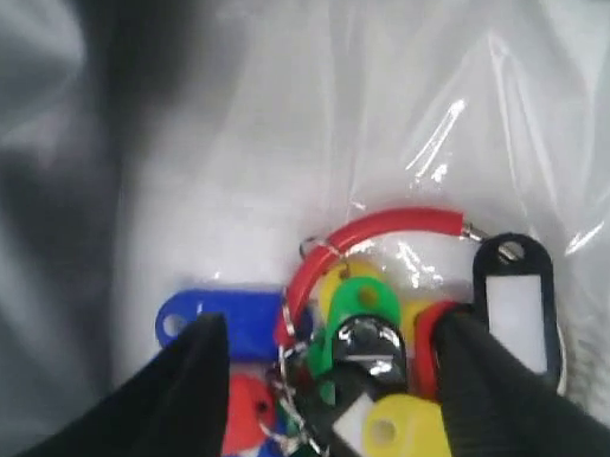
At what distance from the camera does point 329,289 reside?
0.18 m

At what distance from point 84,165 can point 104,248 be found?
0.094 ft

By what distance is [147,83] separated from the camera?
19.2cm

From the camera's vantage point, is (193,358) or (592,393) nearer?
(193,358)

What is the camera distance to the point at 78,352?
183mm

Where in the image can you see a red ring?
[387, 227]

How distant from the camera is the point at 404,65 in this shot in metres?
0.18

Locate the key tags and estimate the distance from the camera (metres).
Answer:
(365, 322), 0.165 metres

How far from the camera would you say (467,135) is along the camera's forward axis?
0.588ft

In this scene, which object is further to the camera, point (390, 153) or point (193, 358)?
point (390, 153)

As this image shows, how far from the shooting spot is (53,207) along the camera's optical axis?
16.9cm

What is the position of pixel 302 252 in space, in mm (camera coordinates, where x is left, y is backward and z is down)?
(1, -183, 8)

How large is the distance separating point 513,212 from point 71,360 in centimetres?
14.2

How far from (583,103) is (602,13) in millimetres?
27

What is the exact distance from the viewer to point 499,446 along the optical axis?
0.279 feet

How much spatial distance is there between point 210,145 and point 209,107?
0.01 meters

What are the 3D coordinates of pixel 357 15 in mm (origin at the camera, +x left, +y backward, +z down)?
(-17, -187, -69)

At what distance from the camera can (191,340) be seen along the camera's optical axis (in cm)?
10.2
